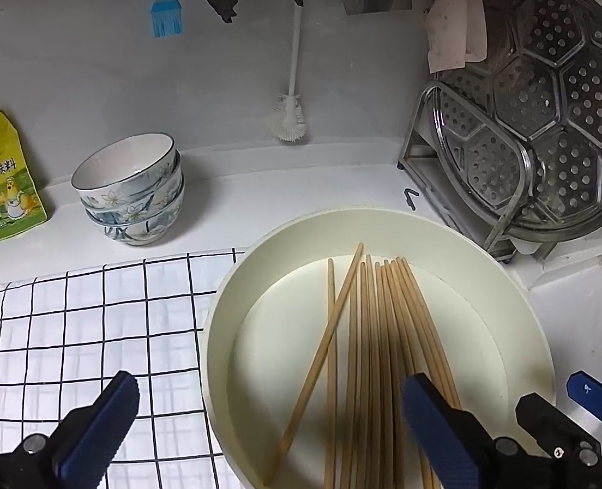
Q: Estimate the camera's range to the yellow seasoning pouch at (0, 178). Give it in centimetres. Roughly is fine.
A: roughly 31 centimetres
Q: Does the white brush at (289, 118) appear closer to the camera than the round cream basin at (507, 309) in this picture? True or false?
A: false
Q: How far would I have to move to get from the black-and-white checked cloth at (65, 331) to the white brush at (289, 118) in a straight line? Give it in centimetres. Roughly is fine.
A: roughly 36 centimetres
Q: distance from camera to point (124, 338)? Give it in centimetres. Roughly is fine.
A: roughly 28 centimetres
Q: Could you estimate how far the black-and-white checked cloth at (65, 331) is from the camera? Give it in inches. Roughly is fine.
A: roughly 11 inches
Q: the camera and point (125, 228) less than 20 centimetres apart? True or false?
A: false
